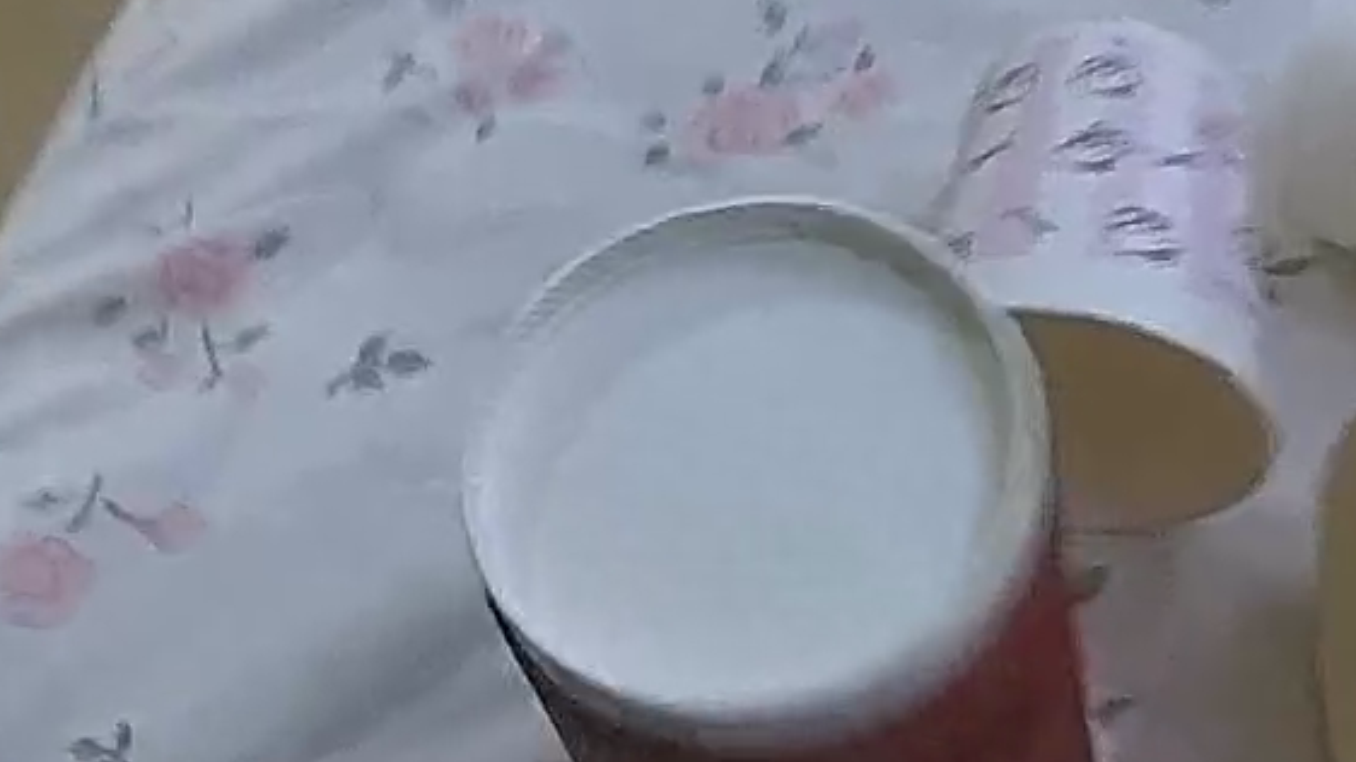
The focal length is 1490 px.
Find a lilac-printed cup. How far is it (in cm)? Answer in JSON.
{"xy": [1099, 210], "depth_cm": 22.8}
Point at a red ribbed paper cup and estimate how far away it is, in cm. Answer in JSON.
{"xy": [763, 449], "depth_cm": 14.8}
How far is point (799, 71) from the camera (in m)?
0.328
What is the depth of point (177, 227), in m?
0.324
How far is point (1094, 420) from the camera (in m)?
0.240
